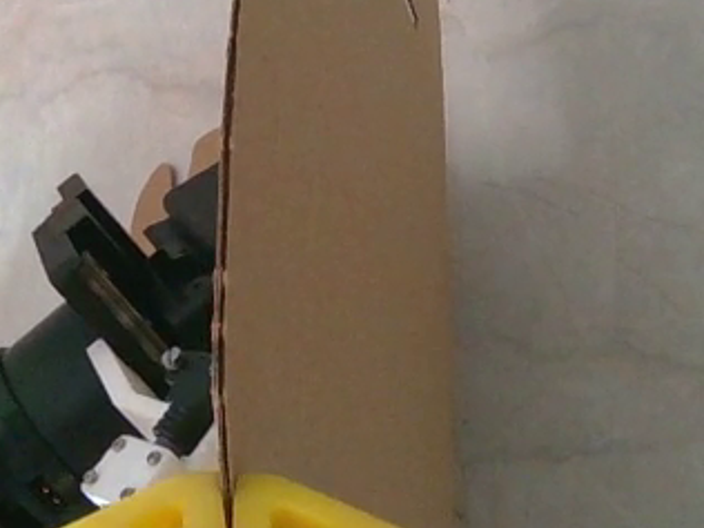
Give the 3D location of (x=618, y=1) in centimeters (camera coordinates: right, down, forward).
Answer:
(8.9, -8.9, 30.4)

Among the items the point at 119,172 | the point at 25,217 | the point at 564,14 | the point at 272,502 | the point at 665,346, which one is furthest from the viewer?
the point at 25,217

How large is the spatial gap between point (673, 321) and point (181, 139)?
245mm

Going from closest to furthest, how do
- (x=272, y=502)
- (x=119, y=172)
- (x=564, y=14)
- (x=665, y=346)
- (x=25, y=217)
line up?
(x=272, y=502), (x=665, y=346), (x=564, y=14), (x=119, y=172), (x=25, y=217)

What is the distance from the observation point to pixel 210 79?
42.1 cm

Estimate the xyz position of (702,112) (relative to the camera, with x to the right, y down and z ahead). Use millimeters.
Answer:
(107, -47, 284)

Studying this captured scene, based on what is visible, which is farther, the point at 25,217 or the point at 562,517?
the point at 25,217

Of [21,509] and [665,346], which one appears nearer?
[21,509]

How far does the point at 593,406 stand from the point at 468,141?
0.337ft

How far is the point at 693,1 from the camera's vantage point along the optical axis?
0.950ft

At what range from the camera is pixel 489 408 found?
0.315 m

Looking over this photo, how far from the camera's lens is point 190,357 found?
8.64 inches

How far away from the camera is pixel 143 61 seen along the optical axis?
45.7cm

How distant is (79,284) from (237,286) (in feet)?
0.466

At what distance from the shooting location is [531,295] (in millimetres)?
311

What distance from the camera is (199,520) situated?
0.265ft

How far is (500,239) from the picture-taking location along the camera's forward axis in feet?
1.050

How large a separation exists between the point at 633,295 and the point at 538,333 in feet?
0.110

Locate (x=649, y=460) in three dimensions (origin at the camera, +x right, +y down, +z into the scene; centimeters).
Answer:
(8.7, 5.8, 28.2)

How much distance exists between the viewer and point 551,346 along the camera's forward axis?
30.4 centimetres

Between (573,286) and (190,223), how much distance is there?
128 millimetres

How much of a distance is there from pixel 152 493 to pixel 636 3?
0.875 feet
